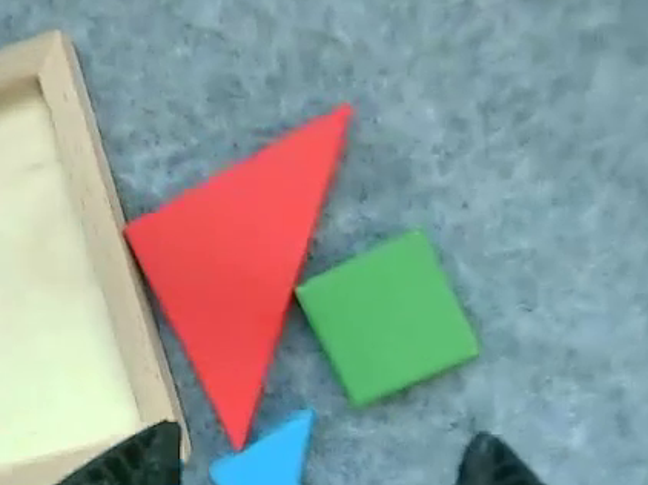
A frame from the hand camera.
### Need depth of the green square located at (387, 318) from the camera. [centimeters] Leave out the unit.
17.6

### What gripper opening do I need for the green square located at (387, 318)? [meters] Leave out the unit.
0.035

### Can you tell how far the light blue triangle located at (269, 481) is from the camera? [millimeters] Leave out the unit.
188

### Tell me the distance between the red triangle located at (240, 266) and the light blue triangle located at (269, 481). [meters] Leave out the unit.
0.059

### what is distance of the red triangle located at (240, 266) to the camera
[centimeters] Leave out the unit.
18.2

